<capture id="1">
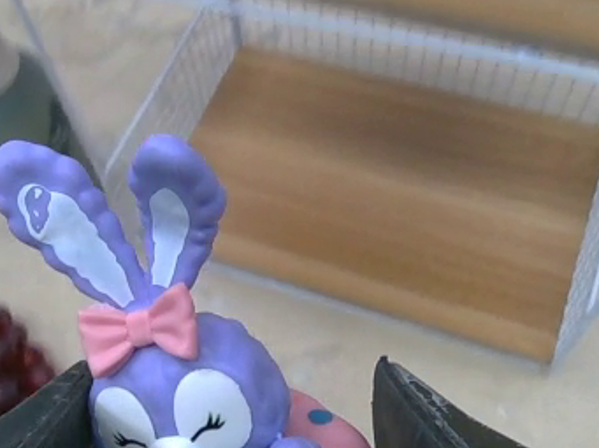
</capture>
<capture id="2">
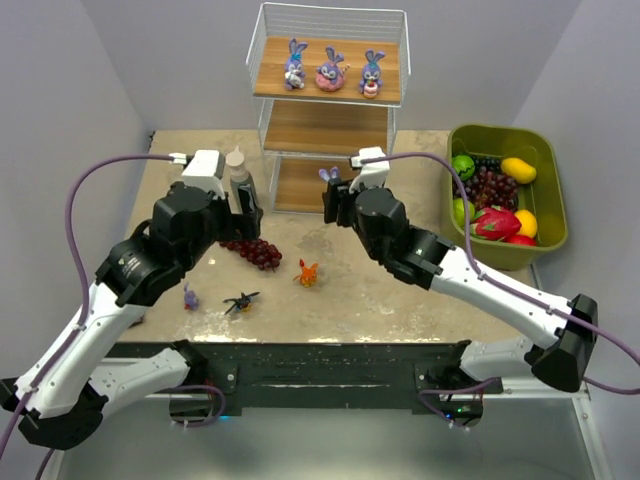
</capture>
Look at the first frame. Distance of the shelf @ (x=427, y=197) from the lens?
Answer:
48.9cm.
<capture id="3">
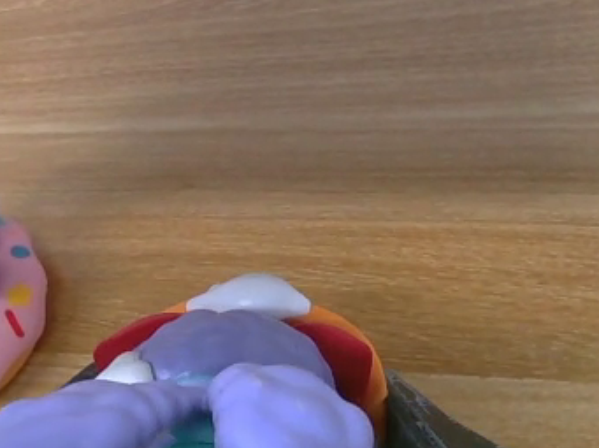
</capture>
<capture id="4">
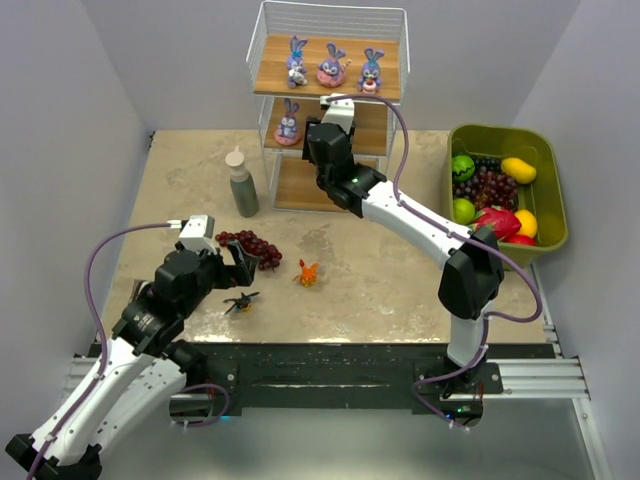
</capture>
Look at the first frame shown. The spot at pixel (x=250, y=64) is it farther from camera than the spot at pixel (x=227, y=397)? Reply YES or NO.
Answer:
YES.
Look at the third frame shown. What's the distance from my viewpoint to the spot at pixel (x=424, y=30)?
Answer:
23.2cm.
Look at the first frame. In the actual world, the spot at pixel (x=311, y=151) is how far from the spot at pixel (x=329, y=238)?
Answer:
7.3cm.
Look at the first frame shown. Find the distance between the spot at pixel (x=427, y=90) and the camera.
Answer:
53.8cm.
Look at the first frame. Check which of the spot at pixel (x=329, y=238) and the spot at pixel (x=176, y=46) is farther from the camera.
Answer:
The spot at pixel (x=176, y=46).
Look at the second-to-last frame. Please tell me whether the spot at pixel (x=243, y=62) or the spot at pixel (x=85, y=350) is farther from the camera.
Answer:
The spot at pixel (x=243, y=62).
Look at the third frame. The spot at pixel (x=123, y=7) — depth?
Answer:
25.2cm.
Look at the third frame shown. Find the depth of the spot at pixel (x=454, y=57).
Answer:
22.4cm.
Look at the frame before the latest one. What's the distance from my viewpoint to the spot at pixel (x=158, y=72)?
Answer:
23.3cm.
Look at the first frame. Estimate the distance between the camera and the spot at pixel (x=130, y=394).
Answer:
11.0cm.
